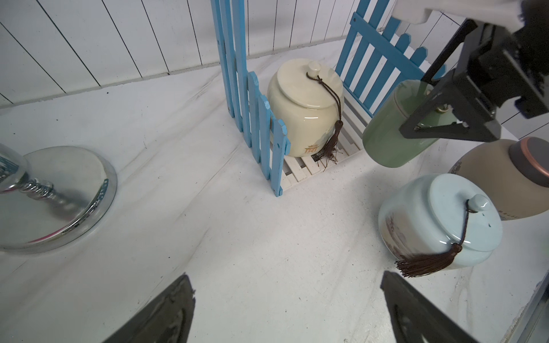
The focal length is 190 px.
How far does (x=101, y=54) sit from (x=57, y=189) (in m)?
0.256

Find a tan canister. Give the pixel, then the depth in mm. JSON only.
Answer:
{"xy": [498, 178], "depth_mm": 284}

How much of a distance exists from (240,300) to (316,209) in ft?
0.562

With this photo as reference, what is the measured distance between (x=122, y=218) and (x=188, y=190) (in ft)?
0.307

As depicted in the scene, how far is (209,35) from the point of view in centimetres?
43.5

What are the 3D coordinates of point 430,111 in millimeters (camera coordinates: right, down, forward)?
(145, -56, 190)

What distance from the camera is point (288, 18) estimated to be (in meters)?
0.501

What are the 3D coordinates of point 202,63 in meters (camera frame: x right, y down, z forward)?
(-0.196, -0.248, 0.471)

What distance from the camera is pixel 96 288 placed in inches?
9.49

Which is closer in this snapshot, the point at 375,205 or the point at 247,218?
the point at 247,218

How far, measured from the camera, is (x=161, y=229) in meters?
0.282

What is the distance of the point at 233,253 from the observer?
0.284m

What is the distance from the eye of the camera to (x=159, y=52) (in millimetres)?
409

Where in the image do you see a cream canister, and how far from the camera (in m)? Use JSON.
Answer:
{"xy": [303, 113], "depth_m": 0.264}

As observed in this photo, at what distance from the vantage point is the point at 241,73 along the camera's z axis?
249 millimetres

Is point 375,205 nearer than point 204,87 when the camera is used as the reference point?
Yes

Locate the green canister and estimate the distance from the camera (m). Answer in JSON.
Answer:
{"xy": [386, 139], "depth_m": 0.250}

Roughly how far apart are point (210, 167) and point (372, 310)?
33.2cm

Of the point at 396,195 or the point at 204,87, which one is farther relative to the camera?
the point at 204,87

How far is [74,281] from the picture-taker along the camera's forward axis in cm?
24.1

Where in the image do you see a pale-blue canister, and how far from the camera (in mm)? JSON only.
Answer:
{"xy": [436, 217], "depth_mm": 234}
